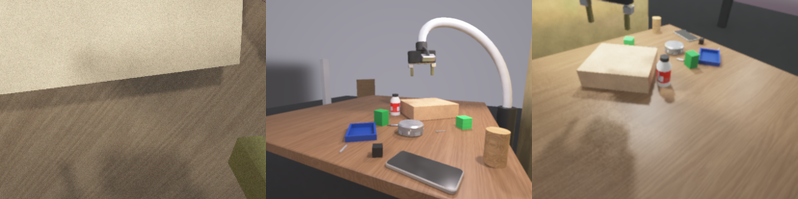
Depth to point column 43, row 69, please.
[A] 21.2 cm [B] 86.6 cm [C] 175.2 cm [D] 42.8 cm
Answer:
A
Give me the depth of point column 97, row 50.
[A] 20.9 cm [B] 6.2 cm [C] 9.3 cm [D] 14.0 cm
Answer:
A
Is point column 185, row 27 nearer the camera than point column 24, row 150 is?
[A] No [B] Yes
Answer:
B
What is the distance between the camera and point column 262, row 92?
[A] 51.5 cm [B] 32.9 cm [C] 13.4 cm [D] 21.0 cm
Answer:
B
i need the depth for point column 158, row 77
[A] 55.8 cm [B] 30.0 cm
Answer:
B
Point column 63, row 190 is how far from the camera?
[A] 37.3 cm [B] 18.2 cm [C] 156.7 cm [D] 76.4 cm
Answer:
A
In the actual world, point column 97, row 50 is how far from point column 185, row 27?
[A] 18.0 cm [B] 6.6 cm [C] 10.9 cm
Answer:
B
